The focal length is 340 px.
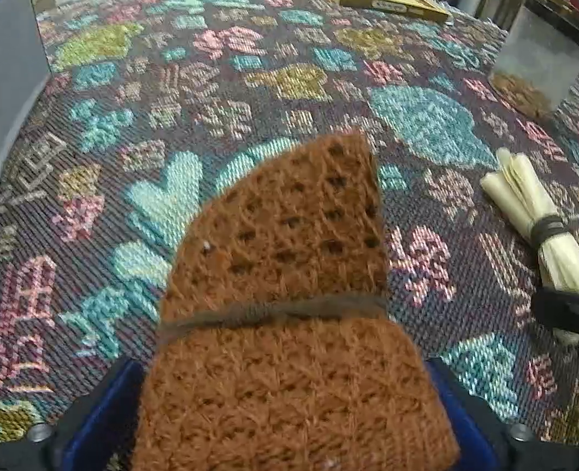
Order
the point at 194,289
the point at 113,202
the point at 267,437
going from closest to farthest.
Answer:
the point at 267,437 → the point at 194,289 → the point at 113,202

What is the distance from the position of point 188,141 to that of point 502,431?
186 mm

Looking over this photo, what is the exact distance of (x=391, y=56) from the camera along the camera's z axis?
271 millimetres

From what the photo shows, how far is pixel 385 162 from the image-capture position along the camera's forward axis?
183mm

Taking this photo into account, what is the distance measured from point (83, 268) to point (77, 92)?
0.520 ft

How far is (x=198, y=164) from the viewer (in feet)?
0.541

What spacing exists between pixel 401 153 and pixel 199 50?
18.1 centimetres

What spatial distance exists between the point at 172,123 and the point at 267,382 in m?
0.163

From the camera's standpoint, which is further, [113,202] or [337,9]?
[337,9]

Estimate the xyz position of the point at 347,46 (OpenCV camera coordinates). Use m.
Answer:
(0.053, -0.174, 0.272)

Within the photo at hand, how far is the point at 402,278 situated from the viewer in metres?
0.142

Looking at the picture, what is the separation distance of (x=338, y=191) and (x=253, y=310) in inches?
1.43

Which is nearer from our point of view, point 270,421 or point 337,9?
point 270,421

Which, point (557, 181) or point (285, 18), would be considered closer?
point (557, 181)

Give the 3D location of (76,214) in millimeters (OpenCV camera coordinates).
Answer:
(-102, -12, 140)

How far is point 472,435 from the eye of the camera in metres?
0.065

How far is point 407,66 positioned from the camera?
26.4 centimetres

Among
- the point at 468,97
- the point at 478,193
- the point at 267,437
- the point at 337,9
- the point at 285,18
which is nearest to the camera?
the point at 267,437

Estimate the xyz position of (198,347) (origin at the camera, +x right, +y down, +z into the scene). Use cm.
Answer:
(-2.2, 2.6, 7.5)

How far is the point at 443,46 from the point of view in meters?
0.319

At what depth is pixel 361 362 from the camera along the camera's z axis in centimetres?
6.9

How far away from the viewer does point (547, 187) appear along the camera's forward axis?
0.665 ft

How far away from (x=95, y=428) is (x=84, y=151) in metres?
0.154
